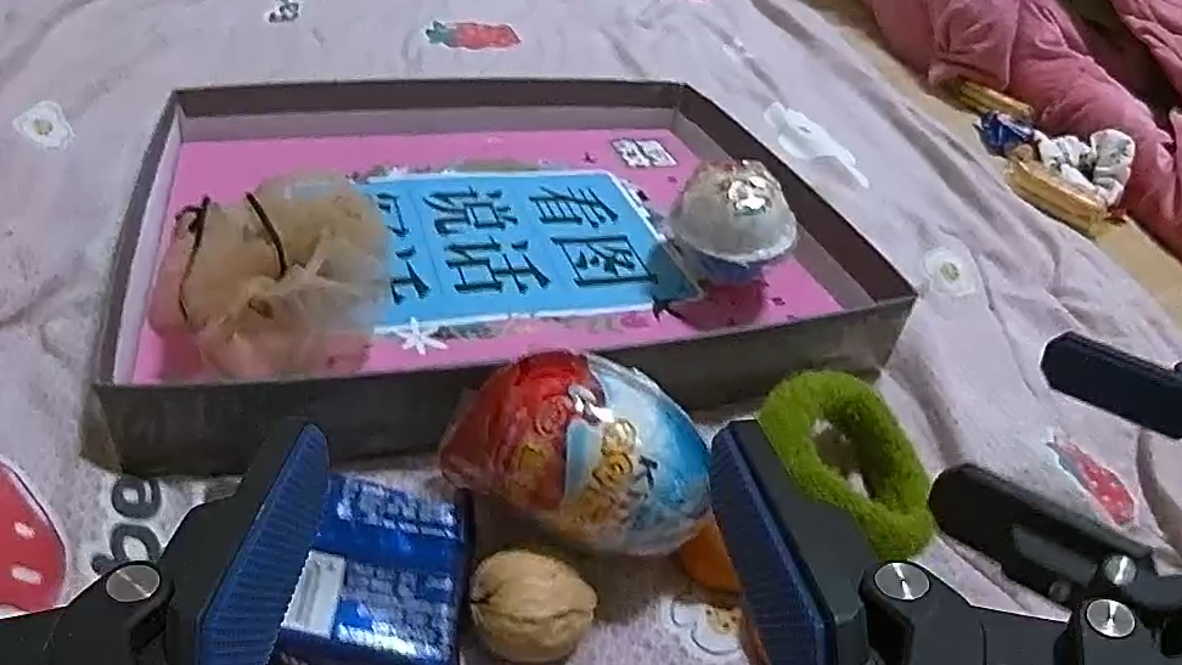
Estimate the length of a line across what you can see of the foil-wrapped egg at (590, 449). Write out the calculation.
Actual span ~ 5.1 cm
Edge pixels: (545, 533), (635, 369)
Apparent span = sqrt((635 - 545)**2 + (533 - 369)**2) = 187 px
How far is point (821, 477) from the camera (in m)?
0.193
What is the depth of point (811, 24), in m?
0.672
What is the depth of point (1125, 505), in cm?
24.6
